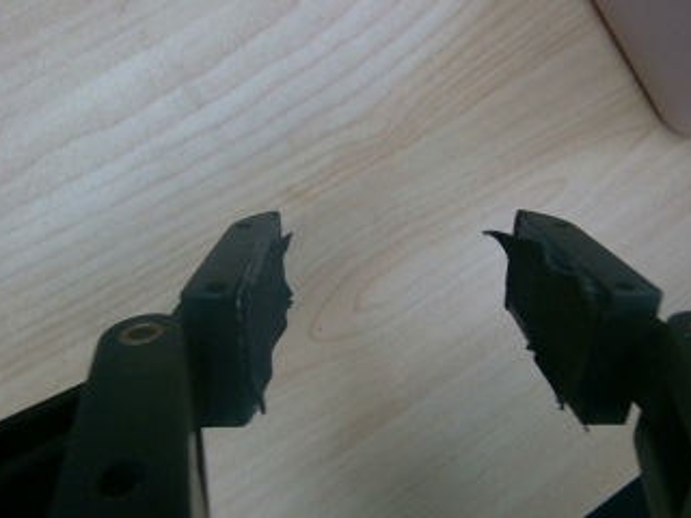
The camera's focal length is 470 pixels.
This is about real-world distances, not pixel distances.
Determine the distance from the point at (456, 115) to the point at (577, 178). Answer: Roughly 0.060 m in a straight line.
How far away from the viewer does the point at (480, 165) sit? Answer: The point at (480, 165) sits about 0.197 m away.
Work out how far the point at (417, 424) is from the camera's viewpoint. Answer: About 0.195 m from the camera.
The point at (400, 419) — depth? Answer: It's 0.195 m away.
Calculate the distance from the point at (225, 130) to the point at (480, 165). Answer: Straight line: 0.106 m.
